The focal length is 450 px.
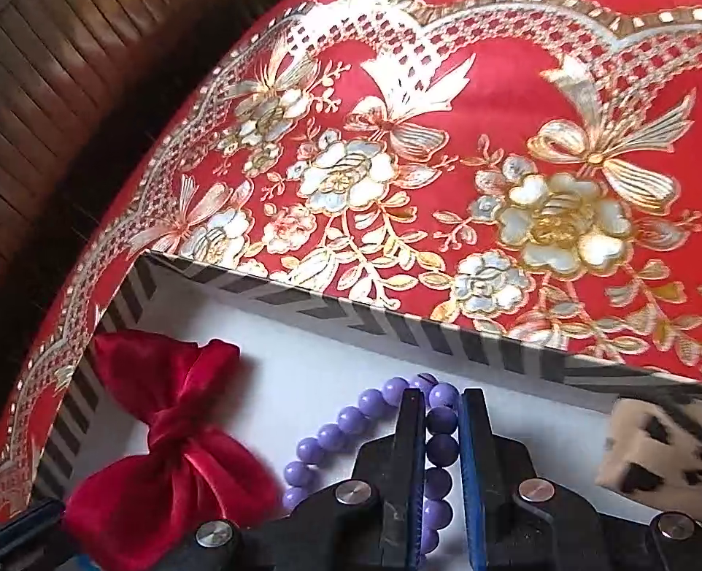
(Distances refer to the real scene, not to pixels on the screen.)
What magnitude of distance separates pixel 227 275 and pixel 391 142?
10.6 cm

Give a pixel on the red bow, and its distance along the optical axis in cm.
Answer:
(173, 451), 15.1 cm

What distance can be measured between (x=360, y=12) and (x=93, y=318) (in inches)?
10.18

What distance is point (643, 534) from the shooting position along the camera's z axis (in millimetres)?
57

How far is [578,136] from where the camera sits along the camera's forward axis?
168 millimetres

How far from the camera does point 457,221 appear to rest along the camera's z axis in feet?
0.578

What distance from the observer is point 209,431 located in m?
0.159

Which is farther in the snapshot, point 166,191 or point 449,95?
point 166,191

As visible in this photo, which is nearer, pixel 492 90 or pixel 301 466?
pixel 301 466

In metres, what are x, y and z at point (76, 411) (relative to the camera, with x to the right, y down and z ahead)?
(-0.129, 0.056, 0.174)

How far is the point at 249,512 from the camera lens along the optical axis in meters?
0.134

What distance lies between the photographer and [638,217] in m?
0.143

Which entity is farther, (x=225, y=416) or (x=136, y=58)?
(x=136, y=58)

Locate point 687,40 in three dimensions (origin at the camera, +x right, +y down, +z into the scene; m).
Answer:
(0.145, -0.113, 0.137)

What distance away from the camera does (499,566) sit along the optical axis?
6.0 cm

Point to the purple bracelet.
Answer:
(355, 429)

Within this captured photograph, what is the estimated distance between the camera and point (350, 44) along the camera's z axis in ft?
0.825

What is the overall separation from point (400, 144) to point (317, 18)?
140mm

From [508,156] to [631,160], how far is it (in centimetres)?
5.4
